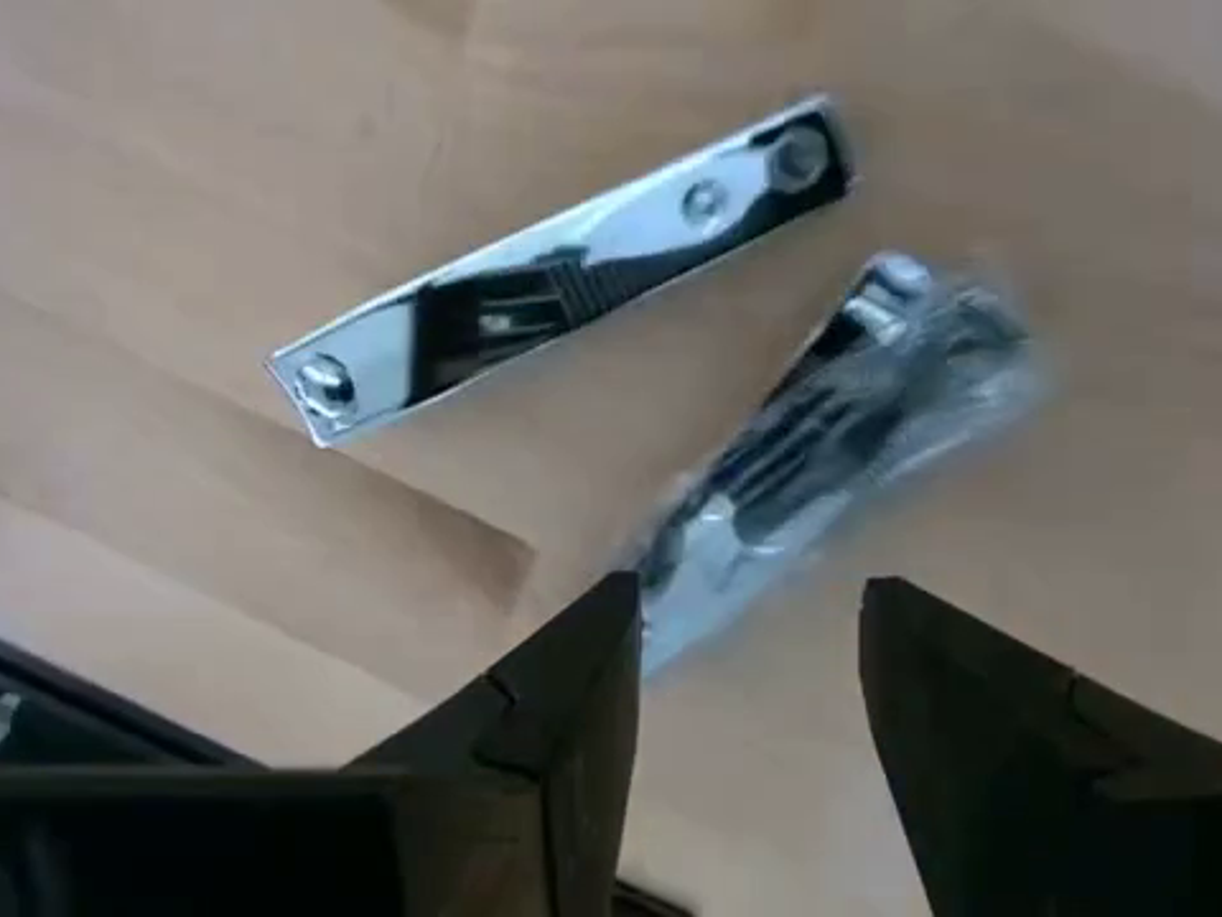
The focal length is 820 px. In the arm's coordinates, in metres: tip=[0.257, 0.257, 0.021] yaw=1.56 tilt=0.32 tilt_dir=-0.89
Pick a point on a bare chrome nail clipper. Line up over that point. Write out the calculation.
Bare chrome nail clipper: at (566, 266)
Going straight down, the gripper lands at: (756, 559)
Error right in the image ≈ -0.025 m
Error up in the image ≈ 0.040 m
Image right, in the arm's axes = (cos(yaw), sin(yaw)) = (cos(1.56), sin(1.56)) = (0.011, 1.000)
Image up, in the arm's axes = (-sin(yaw), cos(yaw)) = (-1.000, 0.011)
Move = error right × image right + error up × image up = -0.025 × (0.011, 1.000) + 0.040 × (-1.000, 0.011) = (-0.040, -0.025) m
Target = tip + move = (0.257, 0.257) + (-0.040, -0.025) = (0.217, 0.232) m
Distance to move = √((-0.040)² + (-0.025)²) = 0.047 m
Already lined up (within 0.02 m)? 0.047 ≥ 0.02, so no
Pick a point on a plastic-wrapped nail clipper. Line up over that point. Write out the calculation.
Plastic-wrapped nail clipper: at (828, 444)
Going straight down, the gripper lands at: (756, 559)
Error right in the image ≈ 0.009 m
Error up in the image ≈ 0.018 m
Image right, in the arm's axes = (cos(yaw), sin(yaw)) = (cos(1.56), sin(1.56)) = (0.011, 1.000)
Image up, in the arm's axes = (-sin(yaw), cos(yaw)) = (-1.000, 0.011)
Move = error right × image right + error up × image up = 0.009 × (0.011, 1.000) + 0.018 × (-1.000, 0.011) = (-0.018, 0.009) m
Target = tip + move = (0.257, 0.257) + (-0.018, 0.009) = (0.239, 0.266) m
Distance to move = √((-0.018)² + 0.009²) = 0.02012 m
Already lined up (within 0.02 m)? 0.02012 ≥ 0.02, so no
